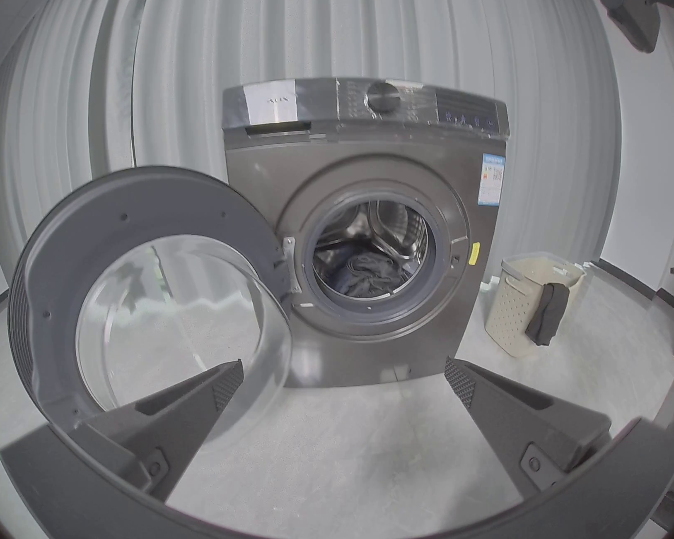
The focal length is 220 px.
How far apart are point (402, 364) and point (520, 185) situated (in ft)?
3.908

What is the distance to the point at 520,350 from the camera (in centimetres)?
66.3

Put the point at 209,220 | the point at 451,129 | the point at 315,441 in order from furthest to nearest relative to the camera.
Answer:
the point at 315,441
the point at 451,129
the point at 209,220

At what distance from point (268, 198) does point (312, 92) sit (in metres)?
0.211

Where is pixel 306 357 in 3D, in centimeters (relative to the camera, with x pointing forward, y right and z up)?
(58.9, -8.6, -25.3)

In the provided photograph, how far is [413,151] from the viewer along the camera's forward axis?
0.355 metres

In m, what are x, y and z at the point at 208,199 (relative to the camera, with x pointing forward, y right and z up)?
(0.244, -0.168, 0.088)

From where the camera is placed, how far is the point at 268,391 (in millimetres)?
328

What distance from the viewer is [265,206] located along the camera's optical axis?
395 mm

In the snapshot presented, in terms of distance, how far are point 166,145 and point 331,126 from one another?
870 mm

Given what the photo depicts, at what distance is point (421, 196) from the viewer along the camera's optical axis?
1.335 feet

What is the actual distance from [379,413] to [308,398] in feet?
0.757

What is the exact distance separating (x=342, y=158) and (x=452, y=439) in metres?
0.779

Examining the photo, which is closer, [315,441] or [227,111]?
[227,111]

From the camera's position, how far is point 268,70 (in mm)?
618

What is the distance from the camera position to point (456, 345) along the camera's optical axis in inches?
24.11

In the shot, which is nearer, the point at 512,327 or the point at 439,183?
the point at 439,183

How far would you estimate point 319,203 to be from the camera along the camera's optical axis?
0.407m

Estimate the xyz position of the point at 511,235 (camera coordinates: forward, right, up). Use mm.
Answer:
(1079, 1071, 192)

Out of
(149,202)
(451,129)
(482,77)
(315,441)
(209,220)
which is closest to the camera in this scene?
(149,202)

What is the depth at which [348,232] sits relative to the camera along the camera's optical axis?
73.2cm

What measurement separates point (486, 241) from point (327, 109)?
45.5 centimetres

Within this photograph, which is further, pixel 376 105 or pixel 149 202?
pixel 376 105
